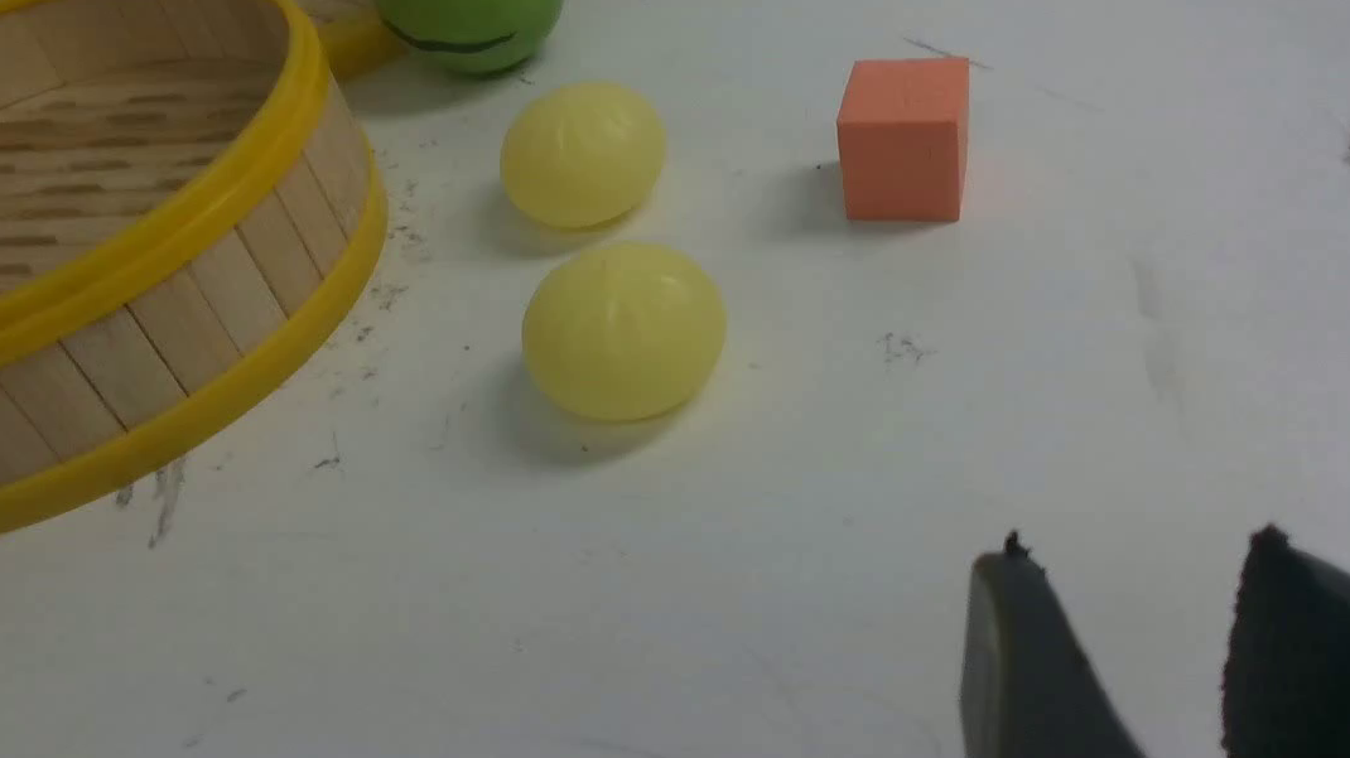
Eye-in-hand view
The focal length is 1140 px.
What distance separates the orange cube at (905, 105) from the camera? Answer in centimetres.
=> 32.1 centimetres
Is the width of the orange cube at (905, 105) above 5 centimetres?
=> no
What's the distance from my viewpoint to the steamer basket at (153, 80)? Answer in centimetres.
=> 43.6 centimetres
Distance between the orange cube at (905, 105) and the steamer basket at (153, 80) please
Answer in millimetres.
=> 289 millimetres
